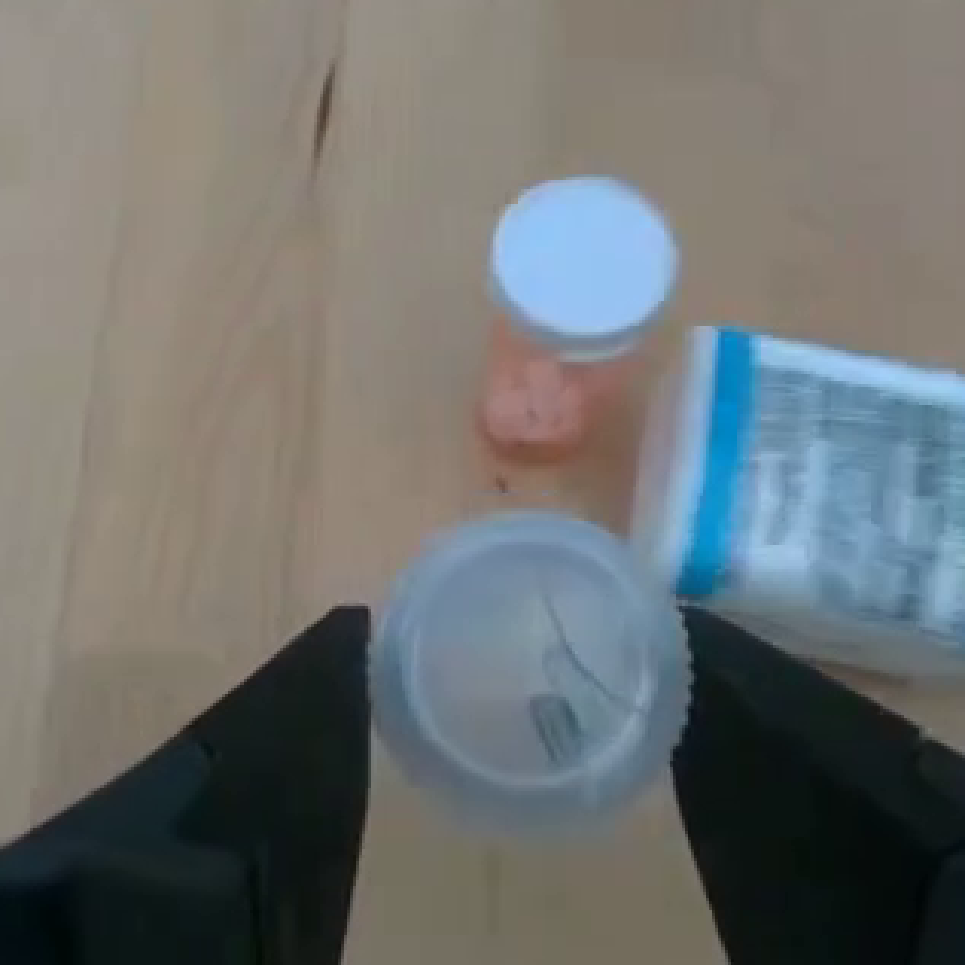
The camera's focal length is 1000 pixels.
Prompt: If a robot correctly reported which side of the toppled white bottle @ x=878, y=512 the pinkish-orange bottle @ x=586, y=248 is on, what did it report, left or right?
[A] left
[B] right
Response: [A]

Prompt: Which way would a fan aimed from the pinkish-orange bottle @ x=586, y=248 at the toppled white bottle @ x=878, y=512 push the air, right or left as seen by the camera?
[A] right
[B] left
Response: [A]

